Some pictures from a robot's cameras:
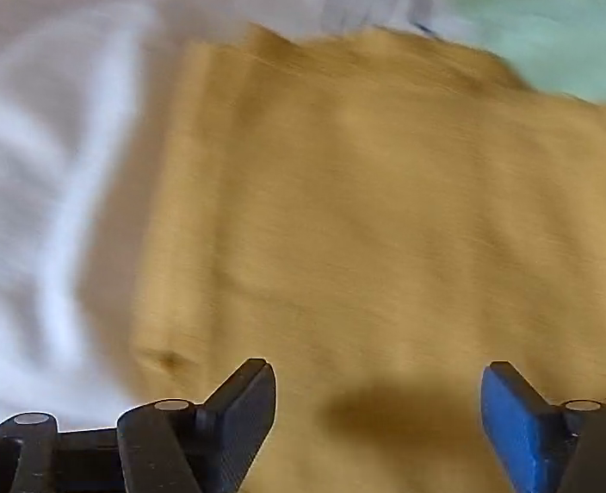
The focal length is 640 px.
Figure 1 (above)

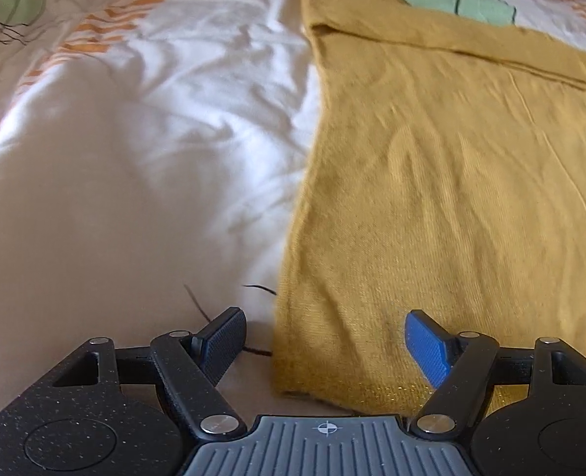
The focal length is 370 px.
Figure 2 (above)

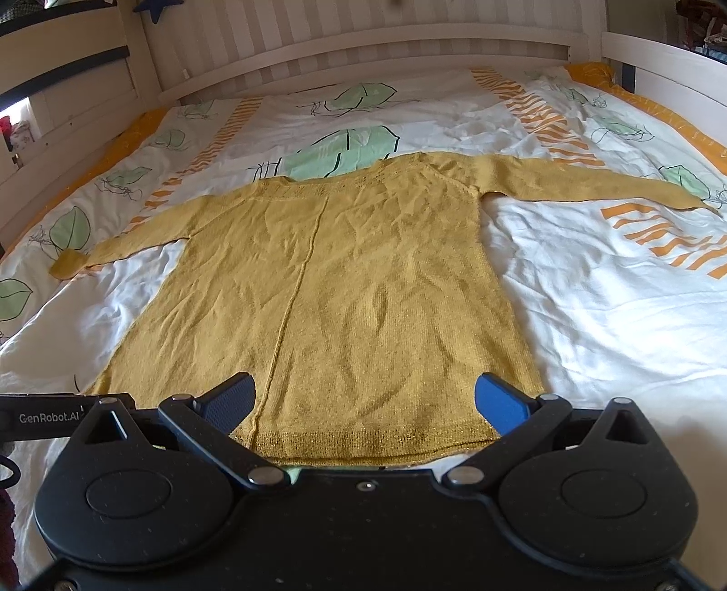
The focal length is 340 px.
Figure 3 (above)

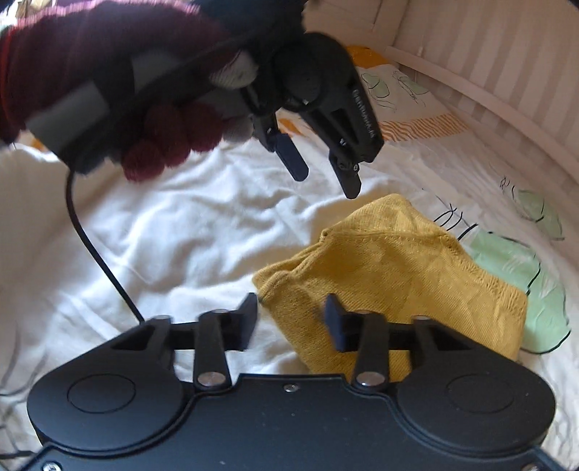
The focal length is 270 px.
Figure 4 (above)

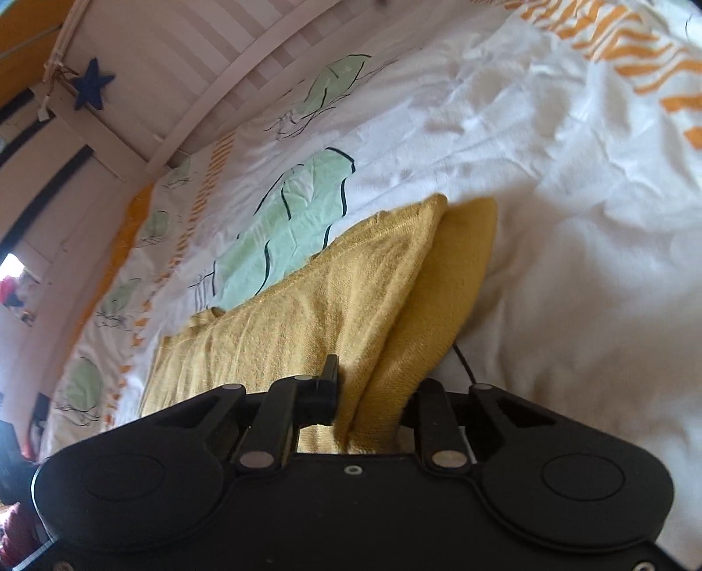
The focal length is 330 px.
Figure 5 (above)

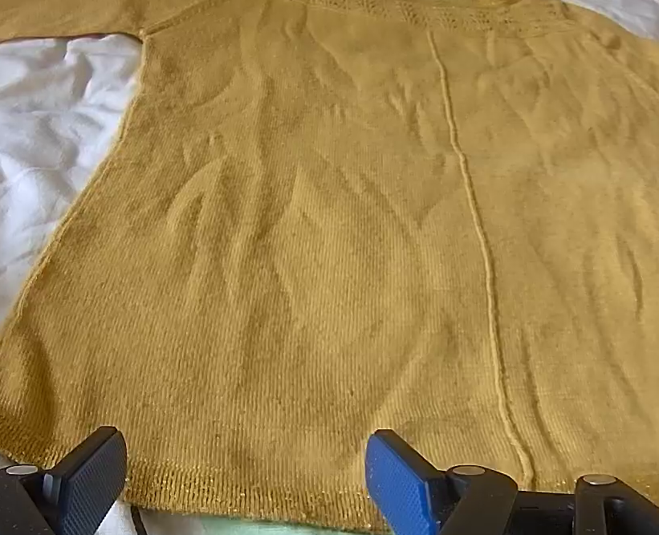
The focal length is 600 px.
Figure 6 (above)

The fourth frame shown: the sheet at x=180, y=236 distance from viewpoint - 19 cm
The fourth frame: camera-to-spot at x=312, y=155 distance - 35 cm
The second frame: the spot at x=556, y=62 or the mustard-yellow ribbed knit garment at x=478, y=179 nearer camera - the mustard-yellow ribbed knit garment at x=478, y=179
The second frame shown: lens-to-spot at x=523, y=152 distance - 24 cm
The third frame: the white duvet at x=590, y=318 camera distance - 23 cm
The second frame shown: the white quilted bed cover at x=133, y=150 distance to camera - 20 cm
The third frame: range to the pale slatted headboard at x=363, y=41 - 102 cm
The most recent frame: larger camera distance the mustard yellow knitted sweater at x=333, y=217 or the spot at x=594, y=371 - the mustard yellow knitted sweater at x=333, y=217
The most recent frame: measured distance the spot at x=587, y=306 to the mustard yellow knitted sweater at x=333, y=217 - 13 cm
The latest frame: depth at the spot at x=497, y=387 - 24 cm
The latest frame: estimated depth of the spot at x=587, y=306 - 27 cm
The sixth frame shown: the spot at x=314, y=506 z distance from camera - 19 cm
